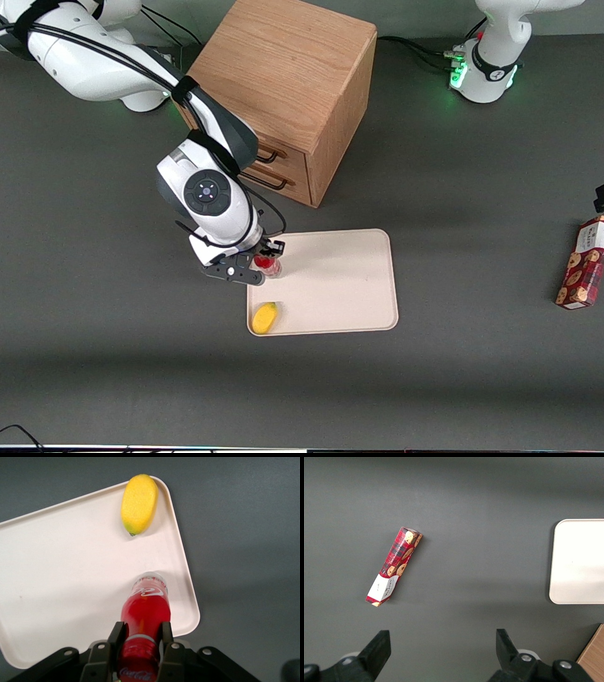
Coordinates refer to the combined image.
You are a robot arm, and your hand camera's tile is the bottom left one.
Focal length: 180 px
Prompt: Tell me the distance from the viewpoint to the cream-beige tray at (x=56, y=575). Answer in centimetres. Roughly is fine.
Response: About 31 centimetres from the camera.

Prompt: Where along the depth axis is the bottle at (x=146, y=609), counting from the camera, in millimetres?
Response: Close to 151 millimetres.

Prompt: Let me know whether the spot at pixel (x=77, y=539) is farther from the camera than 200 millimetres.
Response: Yes.

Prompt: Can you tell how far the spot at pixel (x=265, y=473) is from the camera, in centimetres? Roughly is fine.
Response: It's 27 centimetres away.

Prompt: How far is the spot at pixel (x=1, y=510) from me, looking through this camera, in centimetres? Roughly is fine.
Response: About 30 centimetres from the camera.

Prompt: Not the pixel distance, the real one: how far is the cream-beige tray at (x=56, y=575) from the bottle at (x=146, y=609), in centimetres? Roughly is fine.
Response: 23 centimetres or so.

